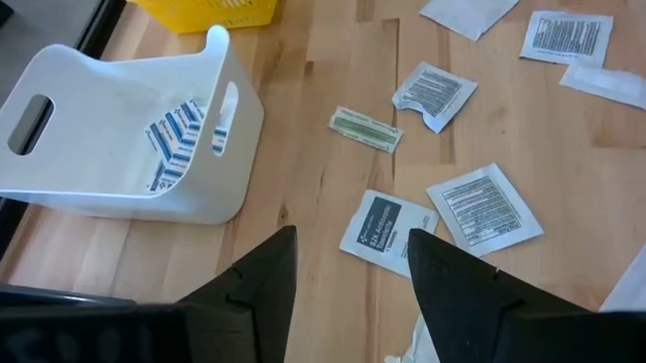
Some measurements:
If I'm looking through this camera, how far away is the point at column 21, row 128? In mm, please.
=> 275 millimeters
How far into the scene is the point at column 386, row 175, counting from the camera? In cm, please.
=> 24.7 centimeters
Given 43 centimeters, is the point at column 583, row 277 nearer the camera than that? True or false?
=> True
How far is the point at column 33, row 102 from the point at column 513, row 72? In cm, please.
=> 40.5 centimeters
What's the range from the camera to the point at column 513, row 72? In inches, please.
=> 10.1 inches
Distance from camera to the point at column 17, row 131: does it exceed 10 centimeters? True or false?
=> True
